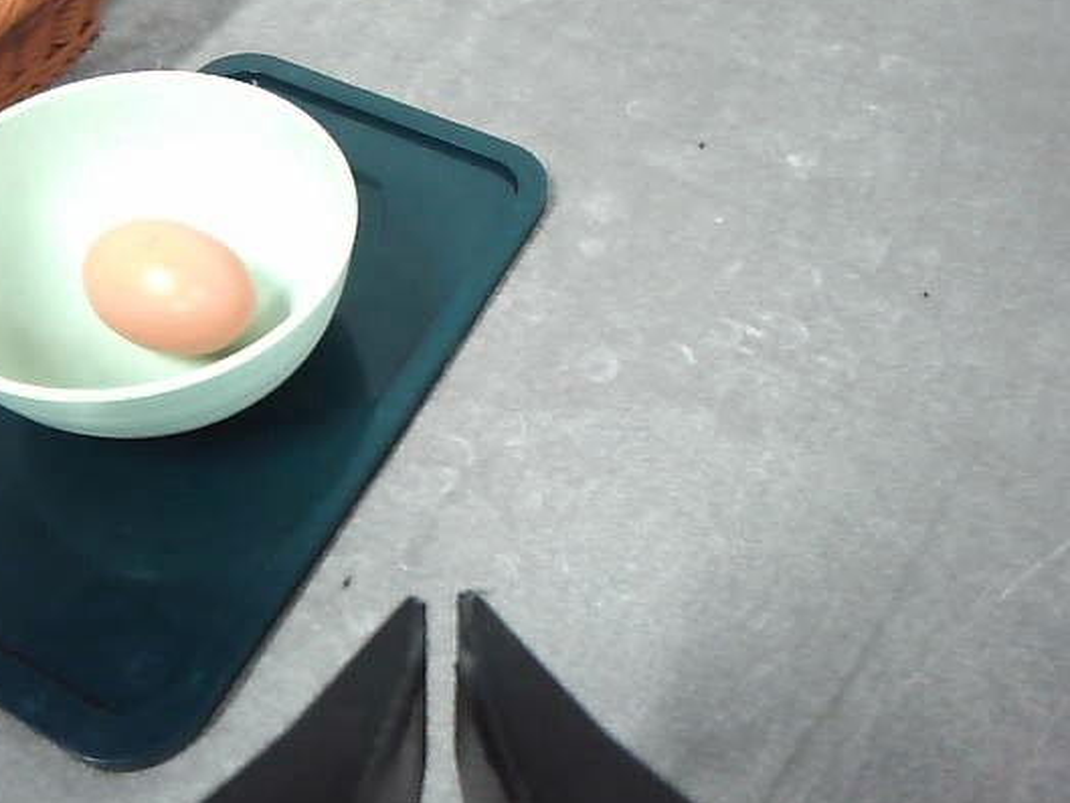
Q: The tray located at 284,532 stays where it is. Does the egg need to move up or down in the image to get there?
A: down
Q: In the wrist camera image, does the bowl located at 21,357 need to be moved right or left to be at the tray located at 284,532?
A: right
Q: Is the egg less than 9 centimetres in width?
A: Yes.
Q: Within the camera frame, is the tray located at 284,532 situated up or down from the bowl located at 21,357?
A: down
